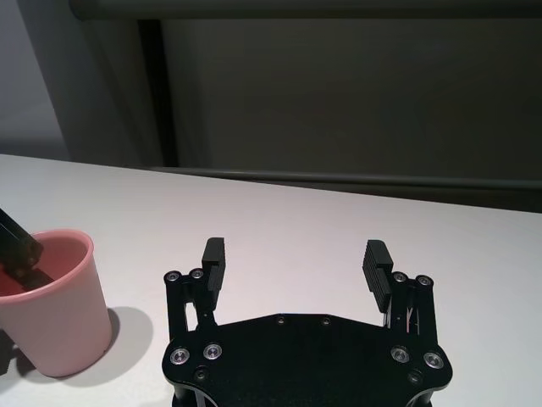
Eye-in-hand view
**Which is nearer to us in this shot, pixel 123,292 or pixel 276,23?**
pixel 123,292

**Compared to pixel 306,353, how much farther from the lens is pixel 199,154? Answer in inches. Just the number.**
34.9

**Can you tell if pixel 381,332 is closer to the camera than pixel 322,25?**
yes

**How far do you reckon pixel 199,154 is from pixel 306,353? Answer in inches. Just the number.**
36.9

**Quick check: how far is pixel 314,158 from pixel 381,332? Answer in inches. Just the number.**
34.1

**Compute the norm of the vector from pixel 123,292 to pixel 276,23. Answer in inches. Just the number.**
28.5

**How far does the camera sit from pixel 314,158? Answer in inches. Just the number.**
37.5

